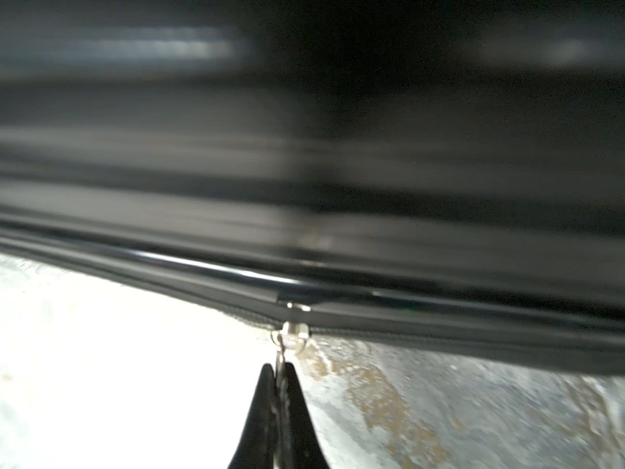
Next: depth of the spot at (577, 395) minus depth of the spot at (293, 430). approximately 0.100 meters
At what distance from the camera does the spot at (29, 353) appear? approximately 0.187 meters
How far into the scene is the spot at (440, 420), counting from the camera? approximately 0.164 meters
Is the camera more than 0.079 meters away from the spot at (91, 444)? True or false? true
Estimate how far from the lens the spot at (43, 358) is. approximately 0.186 meters
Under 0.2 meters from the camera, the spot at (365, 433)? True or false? true
